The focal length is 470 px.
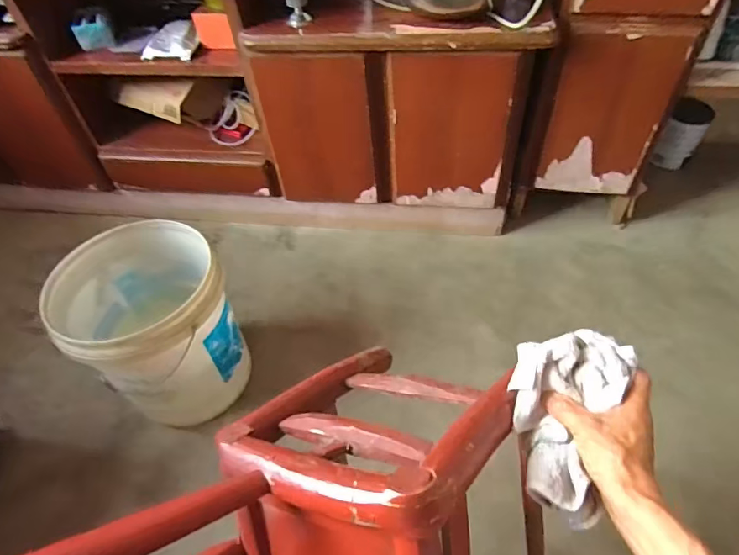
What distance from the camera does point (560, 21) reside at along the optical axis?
904 mm

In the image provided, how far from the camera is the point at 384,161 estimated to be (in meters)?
1.121

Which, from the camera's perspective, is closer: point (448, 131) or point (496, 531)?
point (496, 531)

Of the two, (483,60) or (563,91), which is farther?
(563,91)

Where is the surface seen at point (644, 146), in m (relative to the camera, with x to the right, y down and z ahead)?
(0.612, -0.290, 1.029)

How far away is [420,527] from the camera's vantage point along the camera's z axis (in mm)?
371

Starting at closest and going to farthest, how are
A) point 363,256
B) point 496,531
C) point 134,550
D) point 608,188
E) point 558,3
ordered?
point 134,550 → point 496,531 → point 558,3 → point 608,188 → point 363,256

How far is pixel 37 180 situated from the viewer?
1.350 meters

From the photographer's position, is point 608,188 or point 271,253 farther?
point 271,253

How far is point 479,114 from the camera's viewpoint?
0.994 metres

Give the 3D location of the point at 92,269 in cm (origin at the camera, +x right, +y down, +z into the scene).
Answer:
(-51.2, -1.5, 88.7)

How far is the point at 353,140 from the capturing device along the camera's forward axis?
3.636ft

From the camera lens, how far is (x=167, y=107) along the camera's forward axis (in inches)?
45.37

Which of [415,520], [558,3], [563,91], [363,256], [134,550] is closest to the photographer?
[415,520]

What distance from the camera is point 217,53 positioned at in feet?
3.516

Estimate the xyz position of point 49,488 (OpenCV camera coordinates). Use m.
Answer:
(-0.593, 0.390, 0.890)

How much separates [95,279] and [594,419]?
871 millimetres

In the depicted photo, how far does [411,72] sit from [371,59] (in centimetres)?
8.4

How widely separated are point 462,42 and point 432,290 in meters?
0.560

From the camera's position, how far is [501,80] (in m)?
0.924

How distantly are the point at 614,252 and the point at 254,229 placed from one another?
943mm

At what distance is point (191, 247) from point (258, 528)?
2.326ft

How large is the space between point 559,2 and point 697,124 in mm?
705
